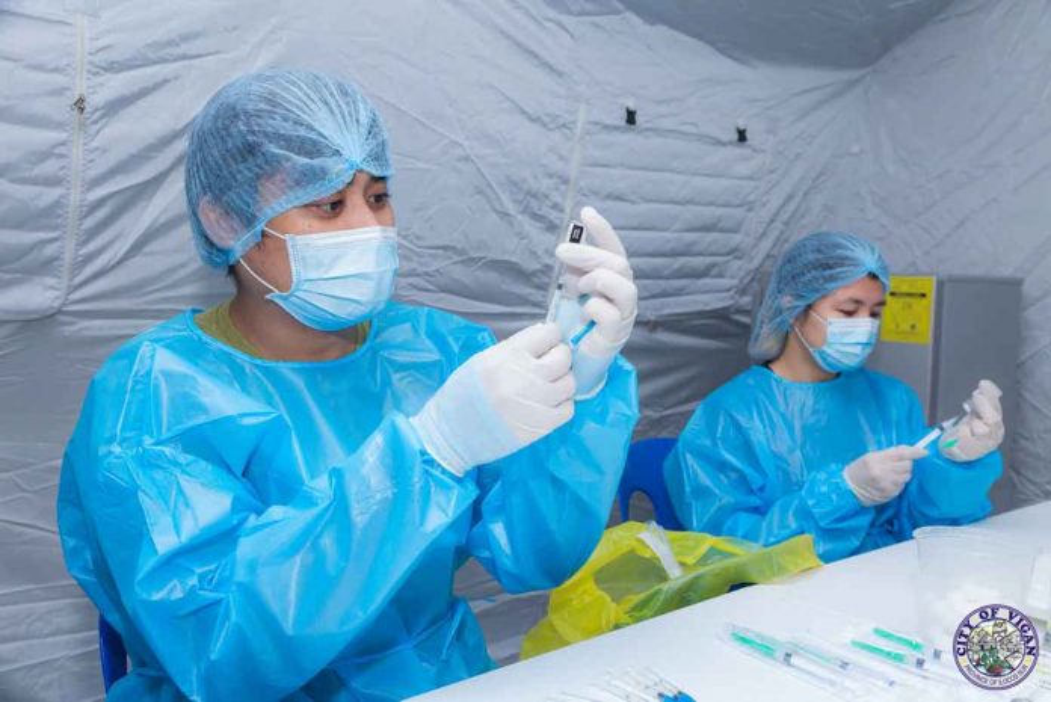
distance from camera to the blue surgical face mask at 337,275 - 1.69 m
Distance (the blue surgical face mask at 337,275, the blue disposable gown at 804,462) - 0.97 m
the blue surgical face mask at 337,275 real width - 0.16 m
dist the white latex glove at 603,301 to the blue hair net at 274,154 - 0.45 m
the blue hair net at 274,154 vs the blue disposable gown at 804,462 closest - The blue hair net
